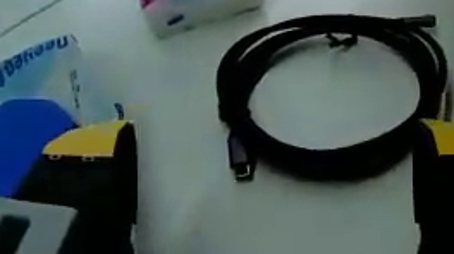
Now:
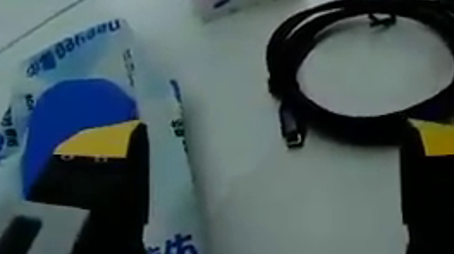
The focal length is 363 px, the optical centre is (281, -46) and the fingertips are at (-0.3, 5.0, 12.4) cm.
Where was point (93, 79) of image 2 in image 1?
[40, 100]
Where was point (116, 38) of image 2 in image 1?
[63, 56]
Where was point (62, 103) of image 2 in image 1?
[10, 123]
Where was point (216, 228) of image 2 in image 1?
out of view
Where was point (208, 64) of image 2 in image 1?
[159, 85]
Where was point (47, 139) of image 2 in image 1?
out of view
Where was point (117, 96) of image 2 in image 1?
[62, 119]
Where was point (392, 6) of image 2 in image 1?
[354, 25]
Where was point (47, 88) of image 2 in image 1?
out of view
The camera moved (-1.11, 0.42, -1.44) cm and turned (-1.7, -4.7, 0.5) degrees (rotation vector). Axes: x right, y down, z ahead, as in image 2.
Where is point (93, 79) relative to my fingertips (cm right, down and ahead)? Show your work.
Match in image 1: (40, 100)
Lens distortion: too large to triangulate
Depth ≈ 20.4 cm
Right of the camera ≈ -12.3 cm
Down from the camera ≈ 8.2 cm
Offset = (right, down, depth) - fingertips = (-12.3, 8.2, 20.4) - (-0.3, 5.0, 12.4) = (-12.0, 3.2, 8.0) cm
Would the fingertips close on that exact spot? no
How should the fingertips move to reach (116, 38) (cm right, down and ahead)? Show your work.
Match in image 1: (63, 56)
Lens distortion: too large to triangulate
Depth ≈ 23.4 cm
Right of the camera ≈ -11.7 cm
Down from the camera ≈ 6.0 cm
Offset = (right, down, depth) - fingertips = (-11.7, 6.0, 23.4) - (-0.3, 5.0, 12.4) = (-11.4, 1.0, 11.0) cm
Would the fingertips close on that exact spot? no
